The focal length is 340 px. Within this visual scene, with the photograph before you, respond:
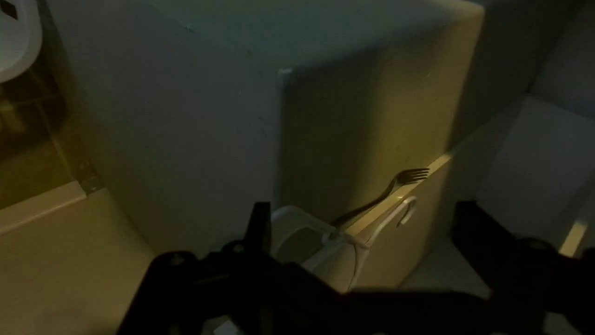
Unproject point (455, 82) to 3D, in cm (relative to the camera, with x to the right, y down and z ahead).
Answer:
(18.9, -10.5, 41.4)

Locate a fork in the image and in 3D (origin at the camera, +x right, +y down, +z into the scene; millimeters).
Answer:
(395, 186), at (125, 23, 445)

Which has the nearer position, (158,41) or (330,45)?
(330,45)

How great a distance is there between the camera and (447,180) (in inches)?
23.68

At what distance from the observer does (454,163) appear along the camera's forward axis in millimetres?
576

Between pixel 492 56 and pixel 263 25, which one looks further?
pixel 492 56

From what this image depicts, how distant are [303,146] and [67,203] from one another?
873mm

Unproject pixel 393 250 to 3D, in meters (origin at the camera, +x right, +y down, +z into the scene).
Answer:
(0.161, 0.140, 0.585)

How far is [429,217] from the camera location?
0.66 metres

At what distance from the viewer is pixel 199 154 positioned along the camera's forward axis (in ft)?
1.12

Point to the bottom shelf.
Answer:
[418, 239]

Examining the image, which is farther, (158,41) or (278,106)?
(158,41)

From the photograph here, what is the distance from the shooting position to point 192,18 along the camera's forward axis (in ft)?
0.84

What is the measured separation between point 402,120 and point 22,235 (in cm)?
92.1

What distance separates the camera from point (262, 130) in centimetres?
24.6

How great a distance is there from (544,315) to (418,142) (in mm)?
374

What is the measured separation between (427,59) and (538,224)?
2.312ft

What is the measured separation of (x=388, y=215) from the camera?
1.495 feet

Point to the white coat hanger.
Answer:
(334,237)

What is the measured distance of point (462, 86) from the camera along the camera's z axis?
44.0 cm
